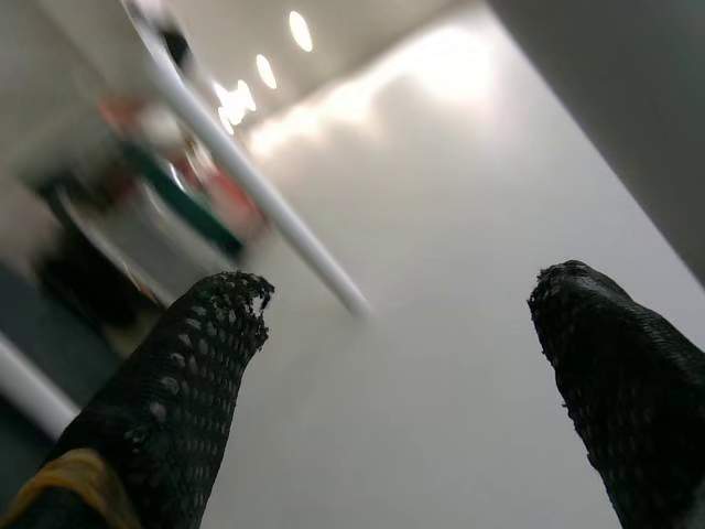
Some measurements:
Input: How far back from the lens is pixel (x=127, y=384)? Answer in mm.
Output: 64
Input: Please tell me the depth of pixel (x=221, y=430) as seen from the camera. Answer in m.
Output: 0.076
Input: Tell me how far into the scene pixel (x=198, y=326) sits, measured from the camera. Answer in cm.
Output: 7.5
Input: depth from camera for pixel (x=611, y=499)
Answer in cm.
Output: 7.4
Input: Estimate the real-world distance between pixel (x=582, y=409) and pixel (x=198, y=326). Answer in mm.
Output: 69
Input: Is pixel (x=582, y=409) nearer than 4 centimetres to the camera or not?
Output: No.
